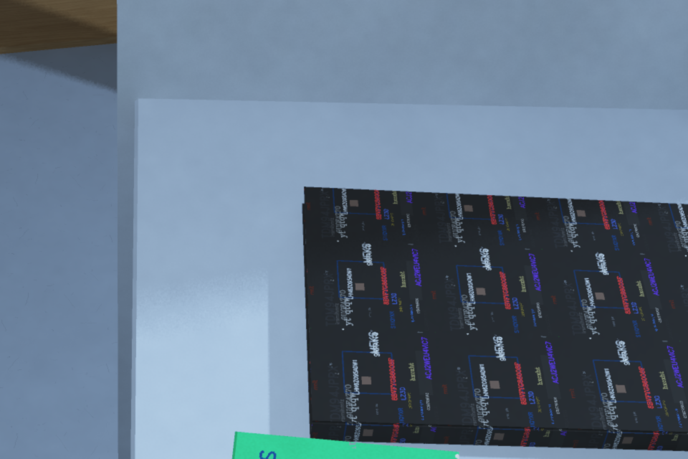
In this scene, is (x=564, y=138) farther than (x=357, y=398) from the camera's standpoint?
Yes

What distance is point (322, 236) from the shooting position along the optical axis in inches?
31.03

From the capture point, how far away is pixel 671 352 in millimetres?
753

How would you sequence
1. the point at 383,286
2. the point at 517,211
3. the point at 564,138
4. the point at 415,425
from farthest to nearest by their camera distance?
1. the point at 564,138
2. the point at 517,211
3. the point at 383,286
4. the point at 415,425

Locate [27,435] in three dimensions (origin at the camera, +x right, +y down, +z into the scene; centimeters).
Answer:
(-32.3, 21.1, 156.1)

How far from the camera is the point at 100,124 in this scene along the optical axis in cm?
192.4

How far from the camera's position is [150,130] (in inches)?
33.67

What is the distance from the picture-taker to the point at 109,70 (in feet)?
6.573

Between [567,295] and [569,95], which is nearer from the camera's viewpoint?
[567,295]

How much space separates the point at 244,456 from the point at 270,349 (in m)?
0.298

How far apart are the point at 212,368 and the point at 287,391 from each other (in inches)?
1.51

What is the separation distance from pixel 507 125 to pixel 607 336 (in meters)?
0.178

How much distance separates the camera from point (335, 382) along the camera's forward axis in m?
0.717

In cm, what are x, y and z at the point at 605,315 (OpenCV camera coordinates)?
(13.1, 4.3, 76.7)

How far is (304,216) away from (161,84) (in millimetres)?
133

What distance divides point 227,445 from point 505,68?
30.3cm

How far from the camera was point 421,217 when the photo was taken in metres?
0.806

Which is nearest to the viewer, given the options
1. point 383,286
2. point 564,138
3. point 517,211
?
point 383,286

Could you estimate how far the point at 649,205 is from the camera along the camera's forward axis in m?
0.832

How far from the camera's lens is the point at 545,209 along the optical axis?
2.693 ft

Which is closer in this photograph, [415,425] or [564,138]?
[415,425]

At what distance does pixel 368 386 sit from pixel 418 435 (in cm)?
3.3

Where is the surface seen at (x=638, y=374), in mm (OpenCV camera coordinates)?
(143, 70, 740)
